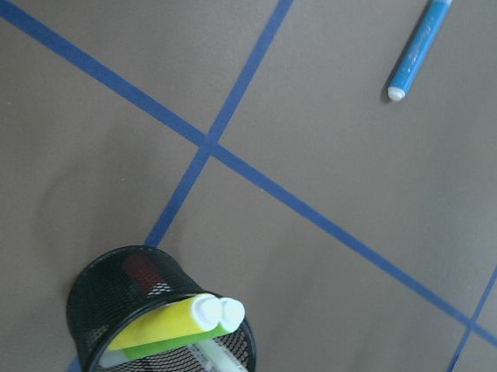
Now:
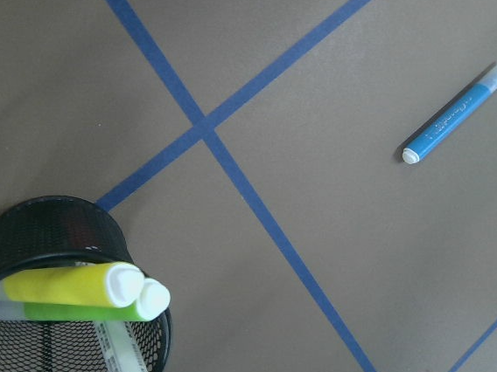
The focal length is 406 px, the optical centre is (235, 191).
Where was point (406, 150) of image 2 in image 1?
[390, 89]
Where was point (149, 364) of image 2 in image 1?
[243, 361]
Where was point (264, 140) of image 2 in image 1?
[263, 133]
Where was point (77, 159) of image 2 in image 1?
[115, 214]
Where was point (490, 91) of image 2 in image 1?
[447, 3]
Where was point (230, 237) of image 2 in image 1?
[265, 227]
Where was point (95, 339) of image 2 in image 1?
[192, 357]
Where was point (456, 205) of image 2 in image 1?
[453, 119]
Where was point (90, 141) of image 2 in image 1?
[120, 195]
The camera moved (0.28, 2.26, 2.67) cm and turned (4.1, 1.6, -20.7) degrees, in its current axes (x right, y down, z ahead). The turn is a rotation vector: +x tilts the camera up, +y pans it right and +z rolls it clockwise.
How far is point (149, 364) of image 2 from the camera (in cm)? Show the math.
Match in image 1: (243, 361)
Lens distortion: small
With the camera's turn undone = (243, 361) rotated by (-4.1, -1.6, 20.7) degrees = (164, 385)
Parallax in y = 385 - 364 = 21 px
Pixels from centre = 385 - 191 = 194 px
Depth = (focal length × move down - pixels from centre × move ahead) / parallax = (406 × 2.26 - 194 × 2.67) / 21 = (917.56 - 517.98) / 21 = 399.58 / 21 = 19.0 cm
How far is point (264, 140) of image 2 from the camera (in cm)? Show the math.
Match in image 1: (263, 133)
Lens distortion: small
With the camera's turn undone = (263, 133) rotated by (-4.1, -1.6, 20.7) degrees = (265, 173)
Parallax in y = 173 - 140 = 33 px
Pixels from centre = 173 - 191 = -18 px
Depth = (focal length × move down - pixels from centre × move ahead) / parallax = (406 × 2.26 - (-18) × 2.67) / 33 = (917.56 - (-48.06)) / 33 = 965.62 / 33 = 29.3 cm
